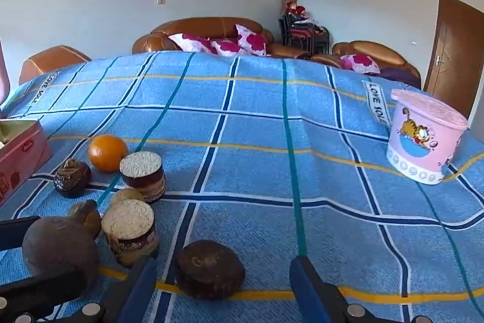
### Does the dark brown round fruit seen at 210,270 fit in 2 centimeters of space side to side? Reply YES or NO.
NO

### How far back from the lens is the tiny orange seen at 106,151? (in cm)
20.7 centimeters

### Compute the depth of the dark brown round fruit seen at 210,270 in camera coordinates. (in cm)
12.3 centimeters

